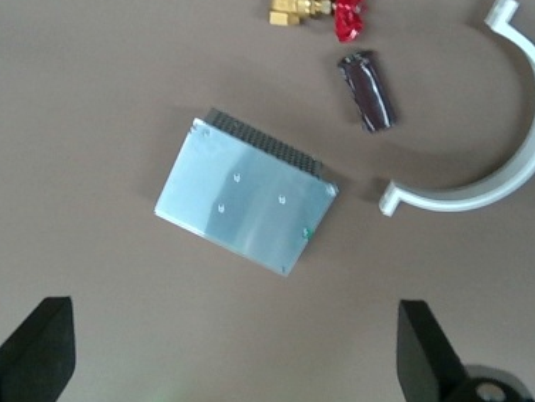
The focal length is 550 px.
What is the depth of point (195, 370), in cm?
57.9
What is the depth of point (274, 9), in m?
0.424
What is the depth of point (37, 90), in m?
0.490
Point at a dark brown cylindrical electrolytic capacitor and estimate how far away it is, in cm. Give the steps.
Location: (361, 73)
Endpoints: (353, 53), (384, 128)
Span in the image = sqrt((384 - 353)**2 + (128 - 53)**2) = 81 px
True span ~ 6.5 cm
Distance = focal length * true span / span in the image = 550 * 6.5 / 81 = 44.1 cm
